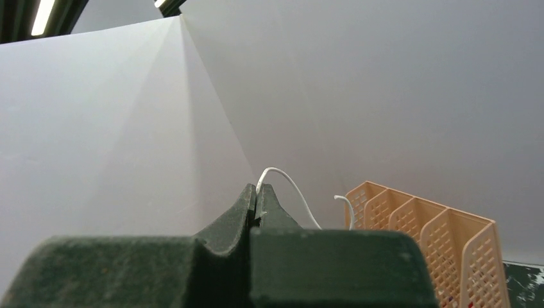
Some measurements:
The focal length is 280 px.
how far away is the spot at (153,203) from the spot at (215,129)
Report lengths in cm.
Around 35.9 centimeters
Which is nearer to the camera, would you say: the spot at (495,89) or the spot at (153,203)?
The spot at (495,89)
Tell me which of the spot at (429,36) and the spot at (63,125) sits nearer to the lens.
The spot at (429,36)
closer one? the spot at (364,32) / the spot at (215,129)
The spot at (364,32)
